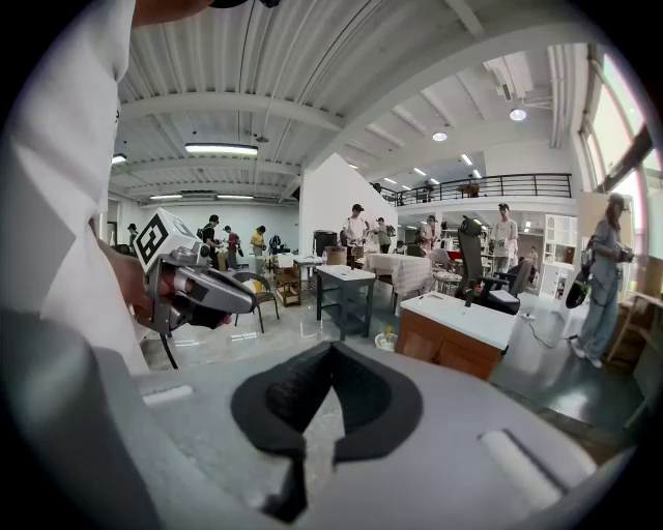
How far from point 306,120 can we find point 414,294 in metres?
2.884

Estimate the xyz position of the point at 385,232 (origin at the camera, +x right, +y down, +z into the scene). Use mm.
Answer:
(1676, -1024, 4786)

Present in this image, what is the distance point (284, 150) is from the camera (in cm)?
262.0

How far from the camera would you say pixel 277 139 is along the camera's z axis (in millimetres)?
2218

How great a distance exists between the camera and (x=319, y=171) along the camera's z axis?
3.488 meters

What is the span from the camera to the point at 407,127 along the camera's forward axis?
4411mm

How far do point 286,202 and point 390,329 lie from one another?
18.271 feet

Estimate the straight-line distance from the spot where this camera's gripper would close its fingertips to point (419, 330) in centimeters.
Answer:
93.3

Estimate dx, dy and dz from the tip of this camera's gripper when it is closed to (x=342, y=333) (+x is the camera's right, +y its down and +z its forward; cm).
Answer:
(10.6, 70.0, 150.6)

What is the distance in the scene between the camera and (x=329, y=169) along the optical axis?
3.696 meters

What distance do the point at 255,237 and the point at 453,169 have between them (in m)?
8.313

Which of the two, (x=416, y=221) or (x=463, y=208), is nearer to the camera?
(x=463, y=208)

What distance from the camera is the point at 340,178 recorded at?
12.938ft

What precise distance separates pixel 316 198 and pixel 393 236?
284.5 centimetres

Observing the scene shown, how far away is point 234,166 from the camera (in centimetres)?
277.4

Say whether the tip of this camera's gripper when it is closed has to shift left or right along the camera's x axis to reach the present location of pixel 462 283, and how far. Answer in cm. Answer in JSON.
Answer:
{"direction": "right", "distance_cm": 115.3}

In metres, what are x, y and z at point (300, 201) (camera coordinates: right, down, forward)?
(-0.712, -1.398, 3.280)

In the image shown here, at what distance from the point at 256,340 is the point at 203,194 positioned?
545.9 centimetres

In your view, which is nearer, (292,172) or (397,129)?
(292,172)

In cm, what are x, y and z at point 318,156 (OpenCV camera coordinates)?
(-26.5, -195.3, 250.2)

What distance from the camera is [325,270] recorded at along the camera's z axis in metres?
1.913

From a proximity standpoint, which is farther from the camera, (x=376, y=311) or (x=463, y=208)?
(x=463, y=208)

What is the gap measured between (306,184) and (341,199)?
1.168m

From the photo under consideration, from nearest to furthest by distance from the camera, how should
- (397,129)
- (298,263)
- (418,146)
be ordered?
(298,263) → (397,129) → (418,146)

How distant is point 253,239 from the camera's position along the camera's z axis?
4.053 meters

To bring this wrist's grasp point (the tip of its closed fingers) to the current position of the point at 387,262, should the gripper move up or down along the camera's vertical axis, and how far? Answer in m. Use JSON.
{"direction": "up", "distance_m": 0.078}

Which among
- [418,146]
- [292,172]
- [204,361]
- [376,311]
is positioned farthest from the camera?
[418,146]
